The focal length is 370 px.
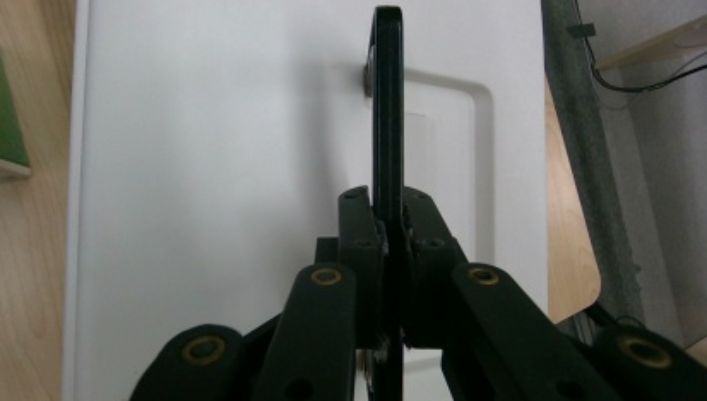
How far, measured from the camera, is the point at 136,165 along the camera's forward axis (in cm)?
14.3

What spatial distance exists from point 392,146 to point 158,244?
10.8 centimetres

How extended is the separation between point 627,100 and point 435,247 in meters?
1.663

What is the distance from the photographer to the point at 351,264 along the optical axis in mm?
78

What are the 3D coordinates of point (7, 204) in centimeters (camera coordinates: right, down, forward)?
(-21.5, 0.3, 22.9)

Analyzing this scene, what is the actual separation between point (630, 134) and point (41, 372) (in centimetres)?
168.6

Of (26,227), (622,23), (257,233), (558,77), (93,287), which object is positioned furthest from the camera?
(622,23)

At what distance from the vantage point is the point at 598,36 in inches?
52.23

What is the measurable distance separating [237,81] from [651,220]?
5.490 feet

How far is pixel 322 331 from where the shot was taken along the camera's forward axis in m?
0.057

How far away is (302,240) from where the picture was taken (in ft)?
0.566

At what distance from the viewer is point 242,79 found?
16.4 centimetres

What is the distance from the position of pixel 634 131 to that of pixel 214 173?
164.3 cm

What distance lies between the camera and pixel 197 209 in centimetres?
15.6

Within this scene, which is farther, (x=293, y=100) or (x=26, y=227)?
(x=26, y=227)

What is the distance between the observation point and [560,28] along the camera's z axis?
4.143 ft

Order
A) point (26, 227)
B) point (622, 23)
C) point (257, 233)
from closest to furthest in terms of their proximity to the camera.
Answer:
point (257, 233) → point (26, 227) → point (622, 23)

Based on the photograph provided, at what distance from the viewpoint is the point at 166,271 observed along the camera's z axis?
0.149 m

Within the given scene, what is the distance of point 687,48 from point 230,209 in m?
1.405

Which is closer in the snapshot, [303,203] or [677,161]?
[303,203]

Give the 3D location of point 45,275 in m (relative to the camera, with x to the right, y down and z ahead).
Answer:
(-0.195, 0.047, 0.233)

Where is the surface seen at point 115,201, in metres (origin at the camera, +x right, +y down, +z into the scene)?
(-0.089, 0.000, 0.138)

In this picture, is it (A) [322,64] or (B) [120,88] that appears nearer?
(B) [120,88]
